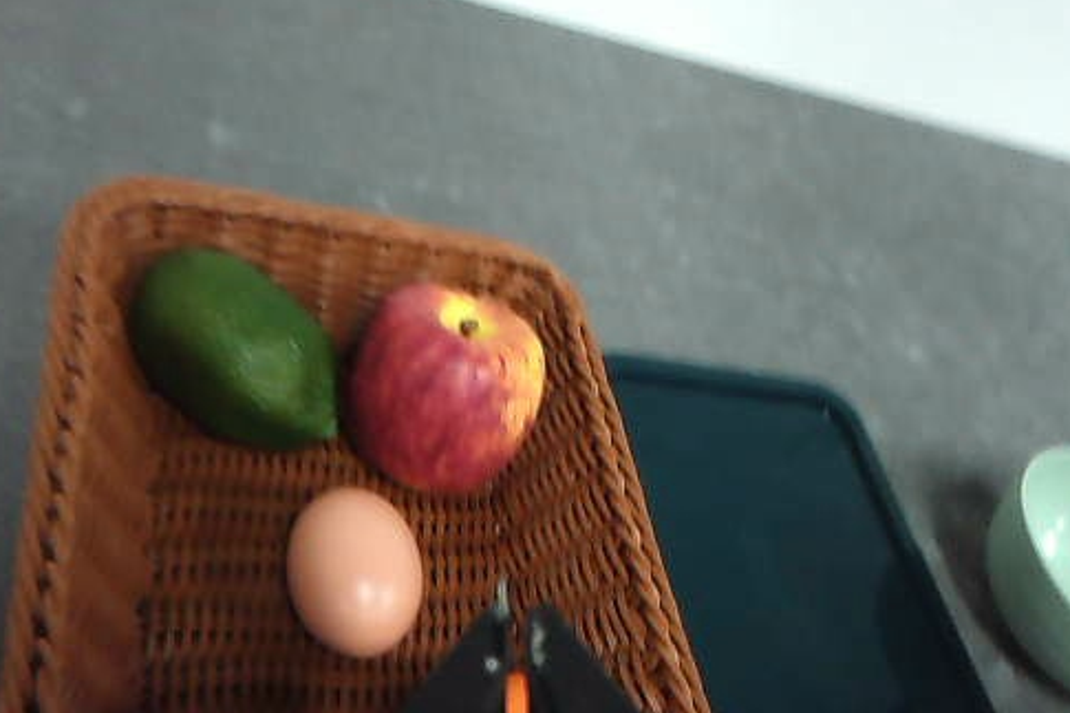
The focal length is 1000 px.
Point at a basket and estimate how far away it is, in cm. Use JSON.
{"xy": [157, 641], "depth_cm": 31.6}
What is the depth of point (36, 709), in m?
0.24
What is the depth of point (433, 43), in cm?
62.4
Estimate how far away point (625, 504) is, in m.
0.35
